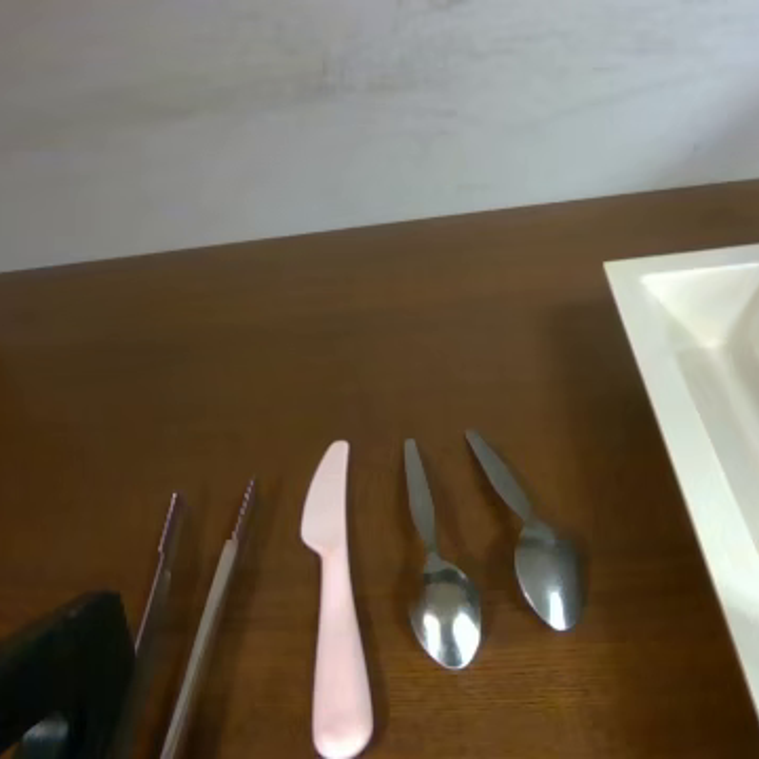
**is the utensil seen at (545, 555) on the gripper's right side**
yep

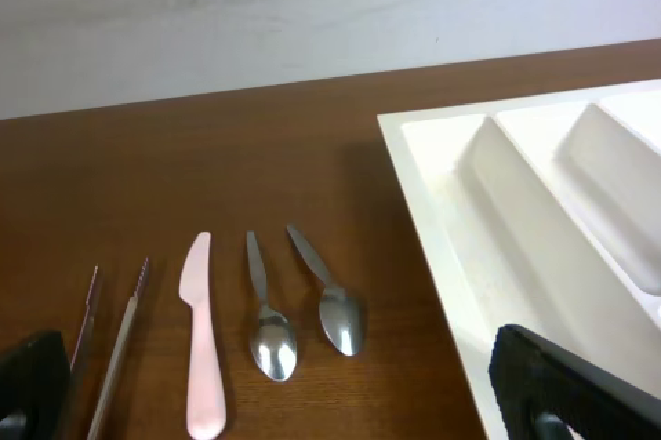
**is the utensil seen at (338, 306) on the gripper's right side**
yep

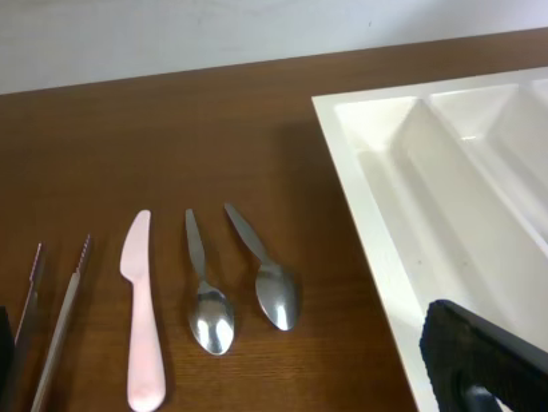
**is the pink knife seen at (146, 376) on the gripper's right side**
nope

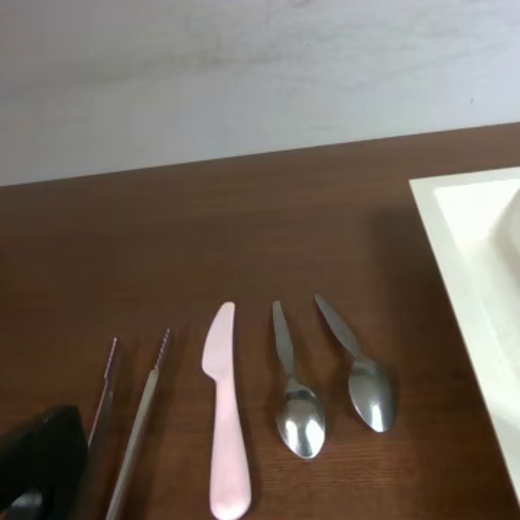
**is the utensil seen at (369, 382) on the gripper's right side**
yep

